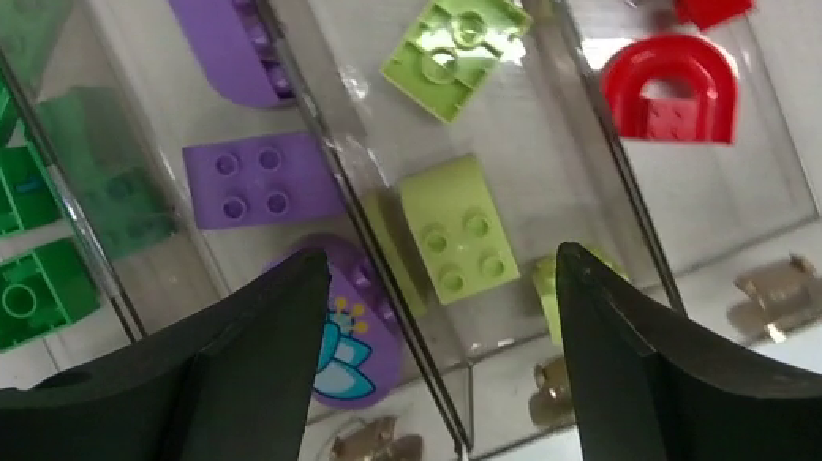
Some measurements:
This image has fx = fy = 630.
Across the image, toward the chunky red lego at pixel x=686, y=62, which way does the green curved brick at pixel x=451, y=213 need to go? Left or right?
right
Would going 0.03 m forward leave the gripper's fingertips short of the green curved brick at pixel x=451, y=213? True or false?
True.
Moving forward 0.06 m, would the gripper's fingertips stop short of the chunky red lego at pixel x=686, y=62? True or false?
True.
